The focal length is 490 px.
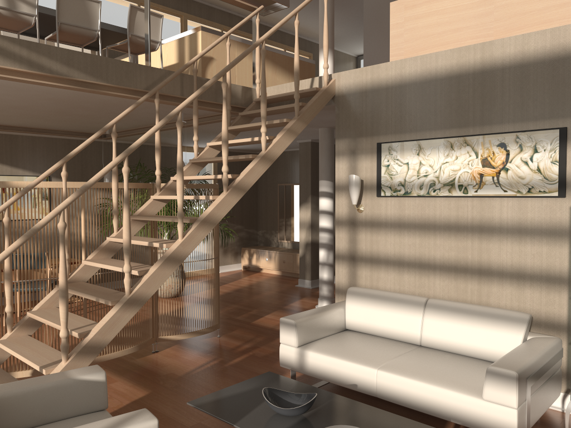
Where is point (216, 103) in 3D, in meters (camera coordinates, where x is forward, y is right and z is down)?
(5.07, -0.71, -1.14)

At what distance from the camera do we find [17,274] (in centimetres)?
619

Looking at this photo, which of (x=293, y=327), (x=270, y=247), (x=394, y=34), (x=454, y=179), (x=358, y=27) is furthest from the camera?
(x=358, y=27)

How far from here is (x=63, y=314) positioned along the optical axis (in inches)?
115

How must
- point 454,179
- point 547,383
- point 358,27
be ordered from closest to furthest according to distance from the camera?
point 547,383
point 454,179
point 358,27

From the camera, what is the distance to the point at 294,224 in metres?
9.65

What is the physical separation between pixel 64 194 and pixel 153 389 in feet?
5.50

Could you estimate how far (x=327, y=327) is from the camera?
399 centimetres

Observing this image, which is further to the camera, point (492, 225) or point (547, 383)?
point (492, 225)

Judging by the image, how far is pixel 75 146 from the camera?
7.51 m

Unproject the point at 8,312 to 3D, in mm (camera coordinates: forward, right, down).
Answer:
(3562, -1998, 709)

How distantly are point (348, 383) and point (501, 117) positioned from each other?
2272mm

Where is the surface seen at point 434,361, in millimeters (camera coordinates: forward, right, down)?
(3344, 1005, 997)

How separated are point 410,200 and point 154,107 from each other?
293 cm

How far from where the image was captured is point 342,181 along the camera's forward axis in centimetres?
476

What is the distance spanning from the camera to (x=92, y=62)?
410cm

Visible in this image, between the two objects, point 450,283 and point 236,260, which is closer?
point 450,283

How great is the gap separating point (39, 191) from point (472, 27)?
6058 millimetres

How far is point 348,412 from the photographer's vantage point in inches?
110

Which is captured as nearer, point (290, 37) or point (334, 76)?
point (334, 76)

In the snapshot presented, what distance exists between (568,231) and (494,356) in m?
1.02

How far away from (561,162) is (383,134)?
1478 millimetres

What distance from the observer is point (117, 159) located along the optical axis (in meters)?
3.16
